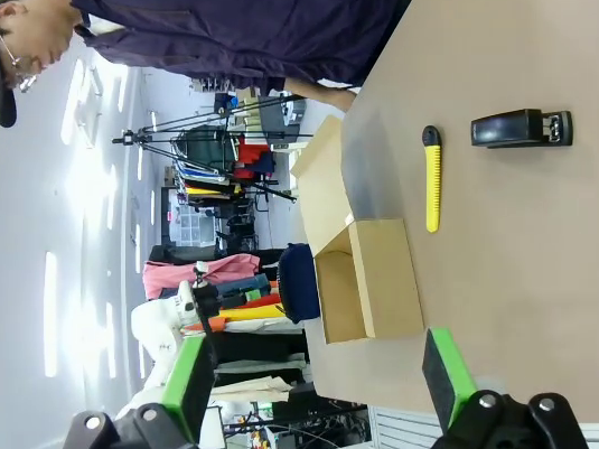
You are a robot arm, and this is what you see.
(1) How far is pixel (254, 158) to pixel (302, 175), in mm? Digits only.
Solution: 4284
(2) For this image, determine the depth of pixel (477, 271). Report lengths in mm. Digits only.
Solution: 458
(3) From the camera's point of view, which is nearer: pixel (254, 158) or pixel (302, 175)?
Solution: pixel (302, 175)
(4) What depth does the camera see pixel (391, 132) at, in mm? Digits only.
Solution: 650
(5) So is pixel (375, 399) further from the camera than 600 mm, would you say? (yes/no)
Solution: Yes
(6) How far off is pixel (181, 316) from whoever took this picture, in mm? Digits only.
Solution: 982
